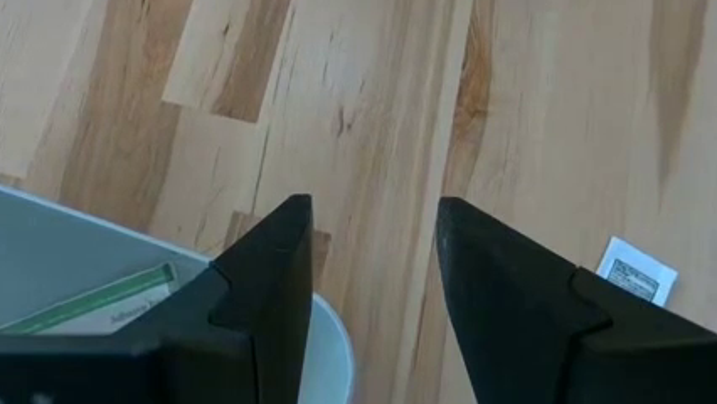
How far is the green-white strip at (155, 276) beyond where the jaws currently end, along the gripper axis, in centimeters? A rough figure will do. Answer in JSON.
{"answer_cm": 9}
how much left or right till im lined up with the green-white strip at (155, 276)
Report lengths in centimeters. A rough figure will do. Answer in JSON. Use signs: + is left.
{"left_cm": 8}
